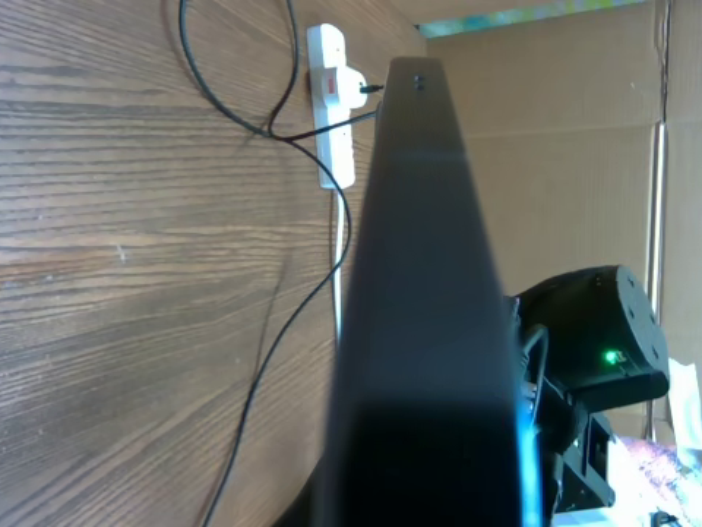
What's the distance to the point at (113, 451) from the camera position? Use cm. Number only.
38.7
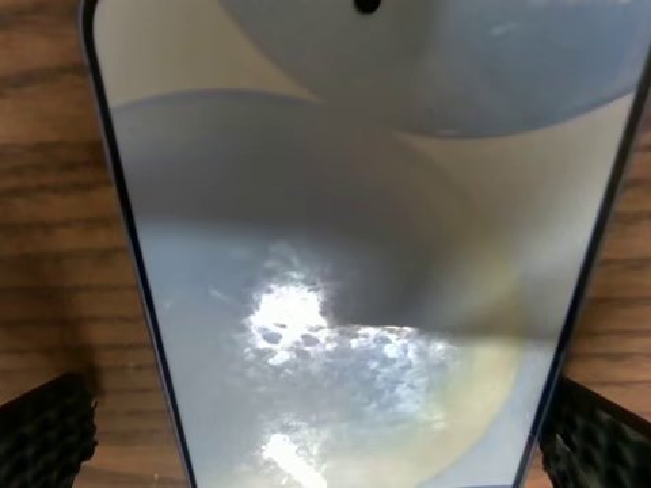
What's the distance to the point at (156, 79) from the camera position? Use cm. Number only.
6.1
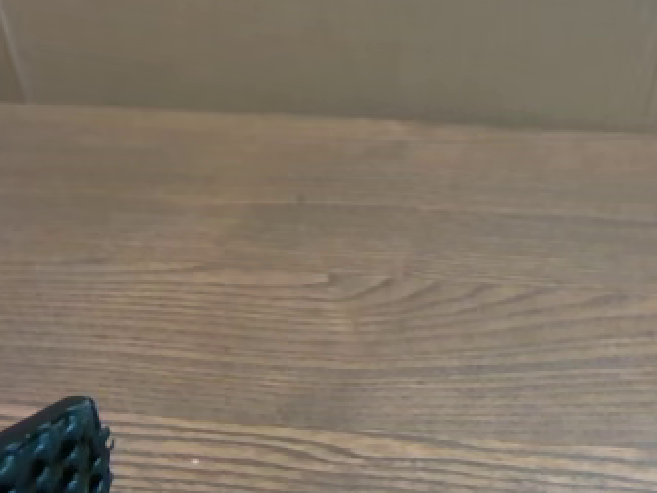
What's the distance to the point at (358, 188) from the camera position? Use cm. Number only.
50.6
